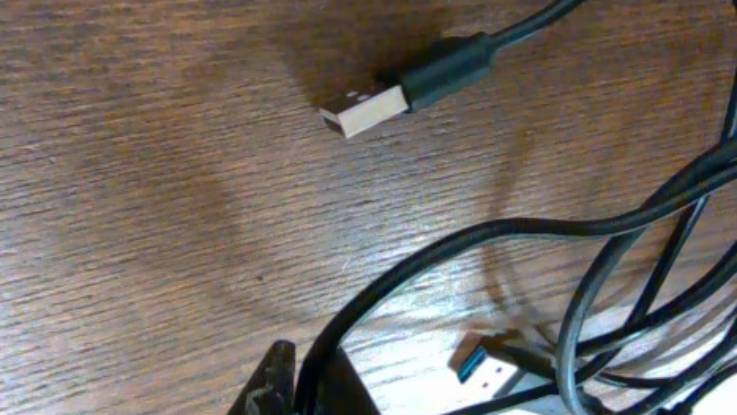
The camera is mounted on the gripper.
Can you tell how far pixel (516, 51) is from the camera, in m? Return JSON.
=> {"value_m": 0.108}
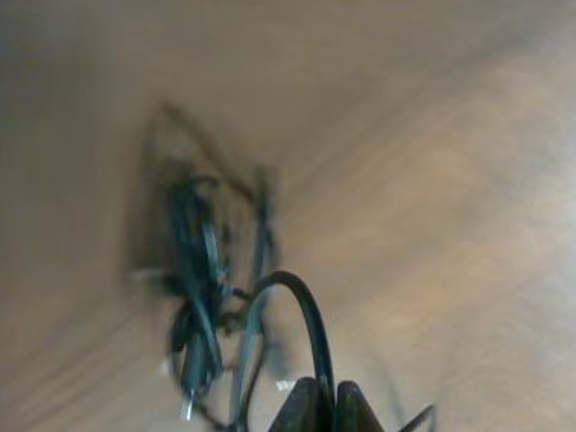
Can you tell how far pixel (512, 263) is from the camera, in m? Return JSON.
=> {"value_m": 0.262}
